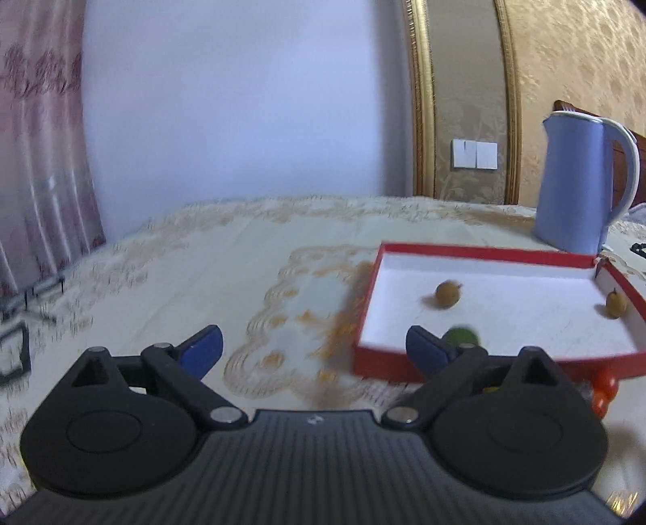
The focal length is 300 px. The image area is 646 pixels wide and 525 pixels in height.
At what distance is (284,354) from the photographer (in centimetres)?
23.1

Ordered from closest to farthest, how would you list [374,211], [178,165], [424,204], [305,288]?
1. [305,288]
2. [374,211]
3. [424,204]
4. [178,165]

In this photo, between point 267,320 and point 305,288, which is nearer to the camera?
point 267,320

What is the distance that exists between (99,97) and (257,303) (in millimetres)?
1147

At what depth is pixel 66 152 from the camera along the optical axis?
31.99 inches

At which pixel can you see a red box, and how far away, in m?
(468, 251), 0.320 m

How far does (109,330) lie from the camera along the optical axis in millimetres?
259

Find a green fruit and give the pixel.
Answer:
(460,337)

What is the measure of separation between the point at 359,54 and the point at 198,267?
0.830 meters

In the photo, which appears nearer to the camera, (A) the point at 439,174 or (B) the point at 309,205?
(B) the point at 309,205

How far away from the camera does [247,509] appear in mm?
34

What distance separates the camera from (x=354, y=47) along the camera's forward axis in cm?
79.0

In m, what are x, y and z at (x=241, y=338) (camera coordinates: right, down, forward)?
(-0.065, 0.073, 0.252)

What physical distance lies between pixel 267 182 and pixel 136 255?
1.924 feet

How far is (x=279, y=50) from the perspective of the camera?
0.799 m

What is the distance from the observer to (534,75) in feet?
2.404

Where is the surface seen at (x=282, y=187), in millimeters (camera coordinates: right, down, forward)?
(-108, -222, 974)

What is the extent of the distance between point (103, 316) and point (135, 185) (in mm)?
876

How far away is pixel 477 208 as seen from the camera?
1.928 ft
